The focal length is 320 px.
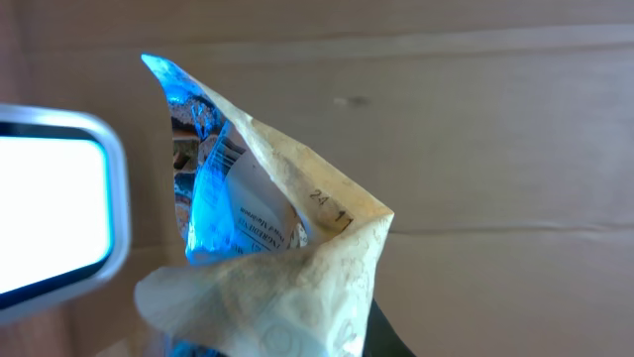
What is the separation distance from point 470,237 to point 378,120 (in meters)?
0.113

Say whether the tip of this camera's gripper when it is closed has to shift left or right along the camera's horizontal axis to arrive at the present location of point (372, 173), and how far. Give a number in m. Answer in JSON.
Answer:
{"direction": "right", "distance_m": 0.044}

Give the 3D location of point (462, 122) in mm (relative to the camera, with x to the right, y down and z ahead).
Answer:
(108, -40, 234)

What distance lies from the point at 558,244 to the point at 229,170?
0.259m

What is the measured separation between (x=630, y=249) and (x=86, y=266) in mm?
359

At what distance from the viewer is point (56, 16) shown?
22.4 cm

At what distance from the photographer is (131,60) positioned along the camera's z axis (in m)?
0.230

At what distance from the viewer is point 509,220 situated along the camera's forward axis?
24.1 cm

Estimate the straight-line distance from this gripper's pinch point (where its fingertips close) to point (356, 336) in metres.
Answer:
0.036

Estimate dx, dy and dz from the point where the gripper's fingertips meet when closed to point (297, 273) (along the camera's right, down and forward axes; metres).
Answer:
(-0.003, -0.016, -0.033)

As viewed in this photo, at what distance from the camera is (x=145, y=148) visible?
0.238 meters

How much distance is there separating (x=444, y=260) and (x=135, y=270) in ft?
0.792

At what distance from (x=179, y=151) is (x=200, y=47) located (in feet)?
0.469

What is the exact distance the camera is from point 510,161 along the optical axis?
0.236m

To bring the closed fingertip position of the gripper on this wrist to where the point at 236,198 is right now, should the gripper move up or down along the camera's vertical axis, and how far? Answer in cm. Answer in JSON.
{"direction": "up", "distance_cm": 2.8}

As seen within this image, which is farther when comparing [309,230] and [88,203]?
[88,203]

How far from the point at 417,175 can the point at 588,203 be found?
0.423 feet

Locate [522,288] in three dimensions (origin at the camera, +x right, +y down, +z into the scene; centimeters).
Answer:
(16.2, 8.6, 24.7)

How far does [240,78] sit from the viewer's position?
23.3cm

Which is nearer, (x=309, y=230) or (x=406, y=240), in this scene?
(x=309, y=230)

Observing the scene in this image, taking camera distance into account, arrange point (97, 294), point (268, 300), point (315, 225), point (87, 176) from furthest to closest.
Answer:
1. point (97, 294)
2. point (87, 176)
3. point (315, 225)
4. point (268, 300)

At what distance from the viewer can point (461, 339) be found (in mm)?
255

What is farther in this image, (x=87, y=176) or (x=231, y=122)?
(x=87, y=176)

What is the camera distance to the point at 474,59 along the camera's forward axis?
0.746 feet

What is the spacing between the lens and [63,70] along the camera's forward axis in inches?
9.01

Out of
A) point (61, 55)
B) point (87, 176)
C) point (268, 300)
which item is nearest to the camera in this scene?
point (268, 300)

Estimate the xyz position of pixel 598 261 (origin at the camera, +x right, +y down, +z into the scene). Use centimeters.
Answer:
(21.7, 6.4, 24.2)
